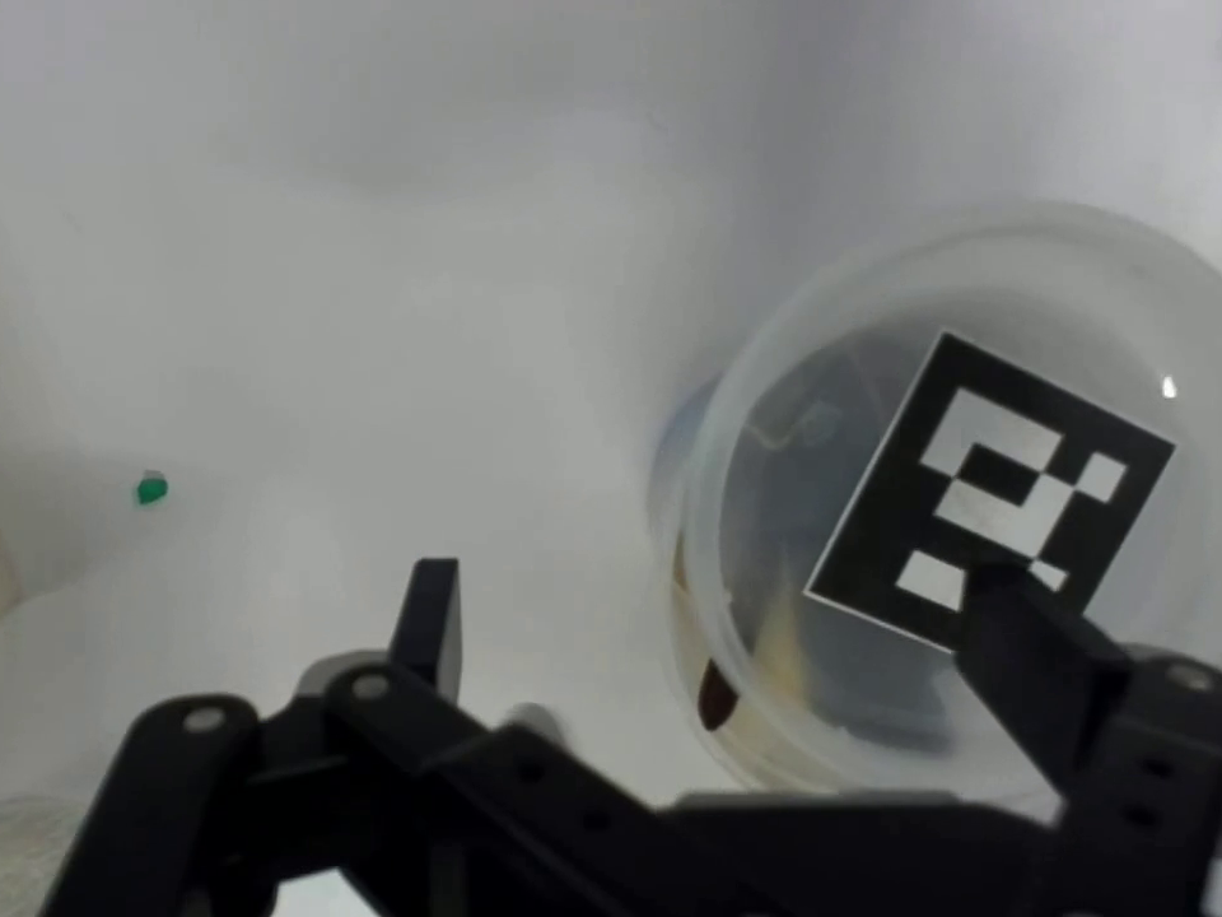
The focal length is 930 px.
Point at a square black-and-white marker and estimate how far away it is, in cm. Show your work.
Location: (1011, 475)
Edges: (925, 641), (1058, 388)
Span in the image = √((1058 - 925)² + (641 - 388)²) = 286 px
True span ≈ 5.8 cm
Distance from the camera = focal length · true span / span in the image = 930 · 5.8 / 286 = 18.9 cm
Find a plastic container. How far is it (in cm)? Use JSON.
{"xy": [1045, 282], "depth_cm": 16.7}
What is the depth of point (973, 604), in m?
0.156
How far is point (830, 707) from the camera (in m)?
0.200
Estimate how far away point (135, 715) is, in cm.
25.9
